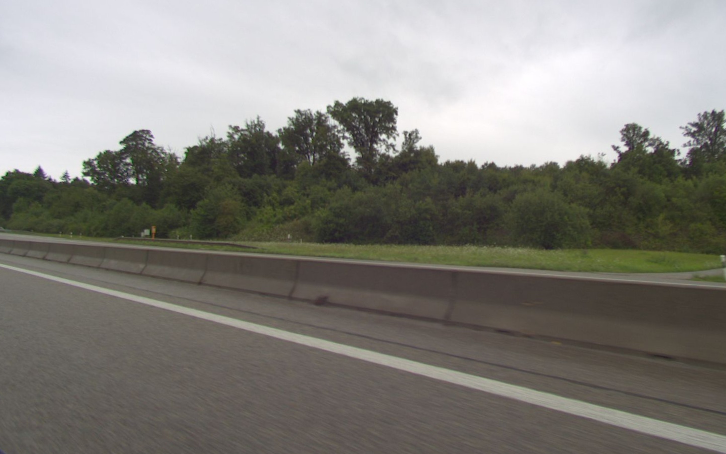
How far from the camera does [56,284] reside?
14.0 metres

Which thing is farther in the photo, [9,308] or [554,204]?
[554,204]

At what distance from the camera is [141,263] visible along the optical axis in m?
16.6

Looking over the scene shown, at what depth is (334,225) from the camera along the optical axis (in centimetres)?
7826

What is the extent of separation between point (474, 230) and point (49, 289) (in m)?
69.2

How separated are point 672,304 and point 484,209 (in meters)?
75.1

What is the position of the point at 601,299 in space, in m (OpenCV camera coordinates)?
(2.94, 0.86, 5.99)

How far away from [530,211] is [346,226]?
1347 inches

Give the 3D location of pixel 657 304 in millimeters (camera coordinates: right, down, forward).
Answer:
(3357, 861, 5499)

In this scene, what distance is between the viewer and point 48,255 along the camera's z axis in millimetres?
25077

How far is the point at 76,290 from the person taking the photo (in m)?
12.5

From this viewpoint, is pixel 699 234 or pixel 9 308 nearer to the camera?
pixel 9 308

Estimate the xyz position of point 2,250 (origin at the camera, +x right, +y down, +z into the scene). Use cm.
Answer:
(-2235, 140, 3302)

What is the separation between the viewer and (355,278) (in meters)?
9.22

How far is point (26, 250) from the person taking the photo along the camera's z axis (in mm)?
28553

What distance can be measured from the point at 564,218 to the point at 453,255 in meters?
19.6

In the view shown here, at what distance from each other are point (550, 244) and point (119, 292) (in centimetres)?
4500

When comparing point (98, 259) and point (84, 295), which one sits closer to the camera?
point (84, 295)

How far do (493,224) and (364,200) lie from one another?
2076 centimetres

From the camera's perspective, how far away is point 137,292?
1193 centimetres

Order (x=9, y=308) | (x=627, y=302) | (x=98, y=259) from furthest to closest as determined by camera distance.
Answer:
(x=98, y=259) > (x=9, y=308) > (x=627, y=302)

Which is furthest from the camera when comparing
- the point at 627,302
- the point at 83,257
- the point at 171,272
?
the point at 83,257

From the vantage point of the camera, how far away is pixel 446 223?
78270 millimetres
